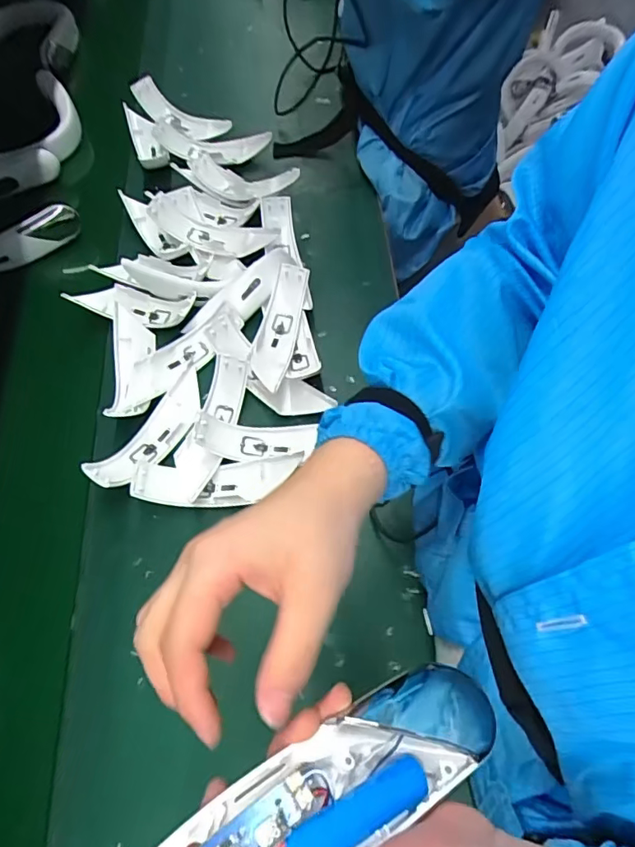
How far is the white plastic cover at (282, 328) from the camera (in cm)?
65.4
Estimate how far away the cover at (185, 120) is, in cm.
83.1
